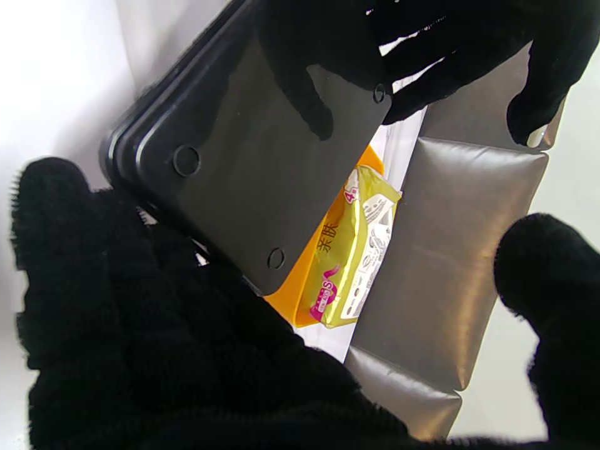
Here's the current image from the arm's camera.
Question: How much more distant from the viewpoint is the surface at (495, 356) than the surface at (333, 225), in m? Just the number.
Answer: 0.244

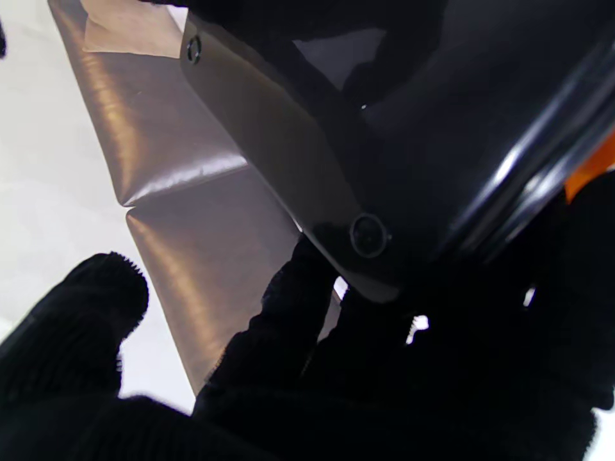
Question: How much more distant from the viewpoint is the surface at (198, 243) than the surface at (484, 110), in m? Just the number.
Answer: 0.336

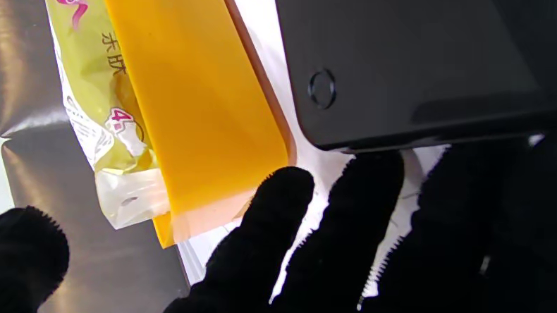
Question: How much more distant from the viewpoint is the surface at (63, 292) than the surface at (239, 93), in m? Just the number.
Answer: 0.255

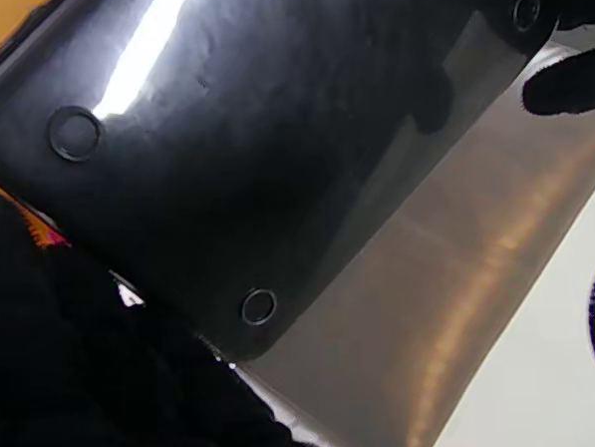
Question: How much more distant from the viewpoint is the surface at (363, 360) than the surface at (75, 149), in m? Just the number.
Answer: 0.391

